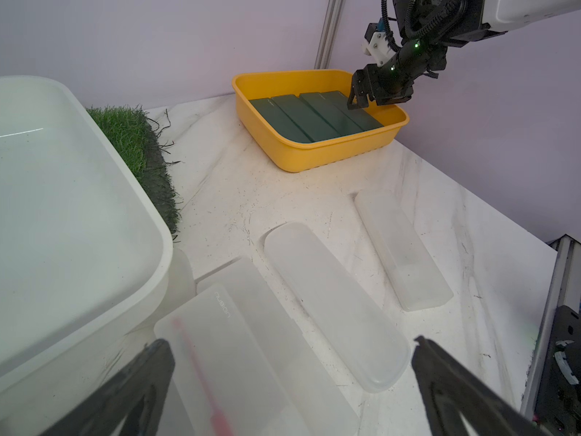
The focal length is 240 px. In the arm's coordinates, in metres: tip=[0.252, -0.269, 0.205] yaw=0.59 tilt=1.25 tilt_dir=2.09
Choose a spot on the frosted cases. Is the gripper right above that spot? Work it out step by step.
Frosted cases: pixel (240, 359)
Going straight down, the gripper lands at: (261, 414)
Error right in the image: about -0.022 m
Error up in the image: about 0.037 m
Image right, in the arm's axes = (cos(yaw), sin(yaw)) = (cos(0.59), sin(0.59)) = (0.831, 0.556)
Image up, in the arm's axes = (-sin(yaw), cos(yaw)) = (-0.556, 0.831)
Move = error right * image right + error up * image up = -0.022 * (0.831, 0.556) + 0.037 * (-0.556, 0.831) = (-0.039, 0.019) m
New position = tip + move = (0.252, -0.269) + (-0.039, 0.019) = (0.213, -0.250) m
Distance to move = sqrt((-0.039)^2 + 0.019^2) = 0.043 m
Lined up (within 0.02 m)? 0.043 >= 0.02, so no
